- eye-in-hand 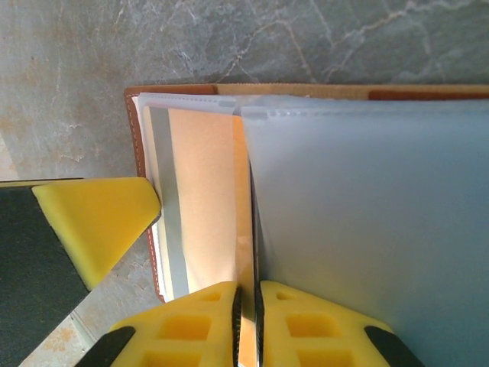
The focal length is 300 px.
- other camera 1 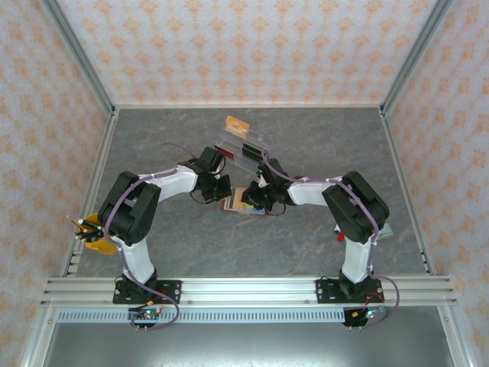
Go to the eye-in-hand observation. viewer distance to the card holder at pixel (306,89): 66 mm
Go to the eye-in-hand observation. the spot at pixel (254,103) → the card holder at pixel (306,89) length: 14 mm
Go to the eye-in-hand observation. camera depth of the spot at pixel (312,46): 62 mm
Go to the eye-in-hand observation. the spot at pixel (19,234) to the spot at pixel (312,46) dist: 91 mm
